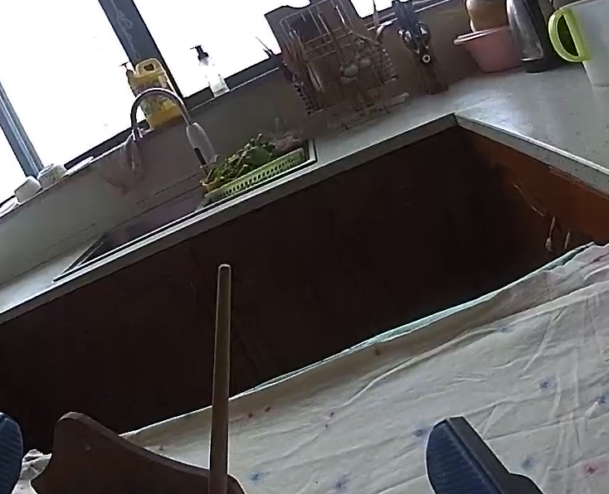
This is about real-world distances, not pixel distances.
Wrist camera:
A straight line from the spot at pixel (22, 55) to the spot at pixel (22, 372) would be 1.3 m long.
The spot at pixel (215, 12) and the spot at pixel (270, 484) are 1.7 m apart.
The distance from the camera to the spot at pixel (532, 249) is 1.0 m.
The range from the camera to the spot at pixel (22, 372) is 1.4 m.
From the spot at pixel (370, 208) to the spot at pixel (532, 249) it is 0.4 m.
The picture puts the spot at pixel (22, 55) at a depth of 1.8 m.
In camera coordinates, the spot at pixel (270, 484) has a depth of 0.4 m.
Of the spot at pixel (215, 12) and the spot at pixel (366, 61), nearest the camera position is the spot at pixel (366, 61).
